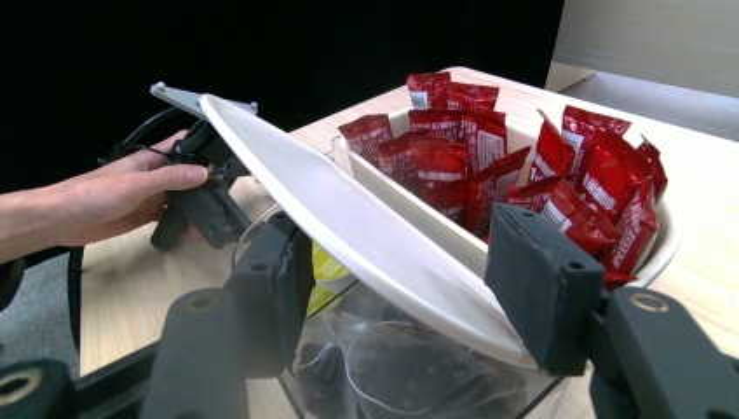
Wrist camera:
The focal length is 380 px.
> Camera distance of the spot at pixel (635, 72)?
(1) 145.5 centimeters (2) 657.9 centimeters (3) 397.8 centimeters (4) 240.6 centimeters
(1)
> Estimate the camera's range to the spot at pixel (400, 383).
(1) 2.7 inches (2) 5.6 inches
(2)
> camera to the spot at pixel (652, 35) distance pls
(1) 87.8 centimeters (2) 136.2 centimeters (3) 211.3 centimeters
(2)
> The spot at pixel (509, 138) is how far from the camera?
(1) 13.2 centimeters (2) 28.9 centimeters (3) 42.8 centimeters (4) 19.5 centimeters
(4)
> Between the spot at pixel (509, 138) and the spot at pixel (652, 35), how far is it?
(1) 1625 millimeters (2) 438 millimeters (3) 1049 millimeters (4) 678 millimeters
(1)
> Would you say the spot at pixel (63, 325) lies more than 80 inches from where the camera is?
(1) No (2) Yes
(1)
